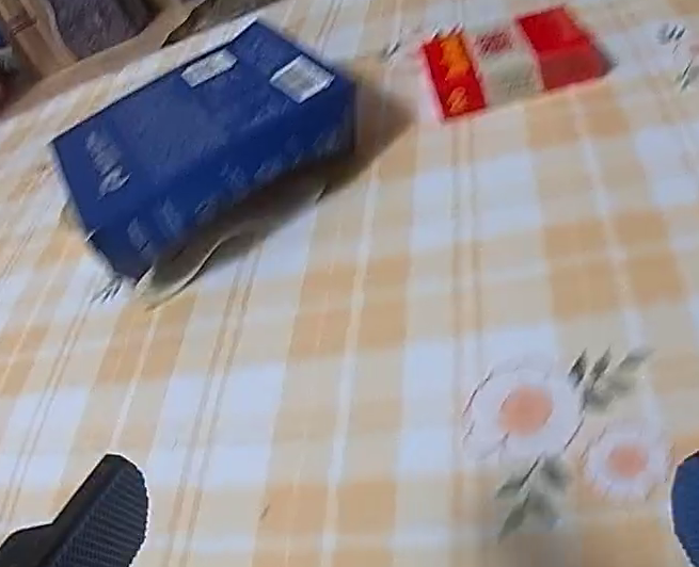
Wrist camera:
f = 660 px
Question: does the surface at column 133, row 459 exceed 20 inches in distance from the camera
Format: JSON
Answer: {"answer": false}

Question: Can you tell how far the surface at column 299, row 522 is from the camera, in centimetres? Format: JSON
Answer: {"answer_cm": 20.8}

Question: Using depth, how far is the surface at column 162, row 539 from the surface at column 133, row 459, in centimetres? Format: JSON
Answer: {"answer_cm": 4.3}

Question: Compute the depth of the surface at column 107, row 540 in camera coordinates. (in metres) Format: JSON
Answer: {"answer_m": 0.096}

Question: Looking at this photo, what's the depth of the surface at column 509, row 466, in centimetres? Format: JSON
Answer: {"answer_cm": 19.4}

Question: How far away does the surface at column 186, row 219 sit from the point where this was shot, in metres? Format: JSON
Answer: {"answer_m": 0.294}

